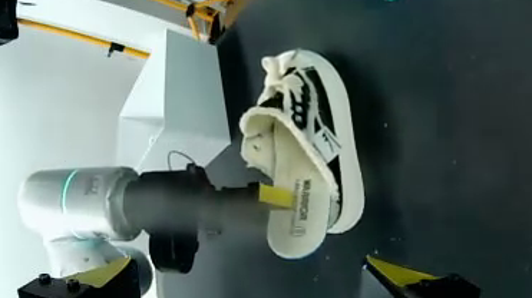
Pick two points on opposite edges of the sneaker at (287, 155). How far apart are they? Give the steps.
Real size ≈ 12.9 cm
Edges: (247, 162), (354, 144)
Size in pixels = sqrt((354 - 247)^2 + (162 - 144)^2) = 109 px
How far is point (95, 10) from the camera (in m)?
1.813
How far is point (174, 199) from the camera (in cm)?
31.5
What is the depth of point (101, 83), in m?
1.744
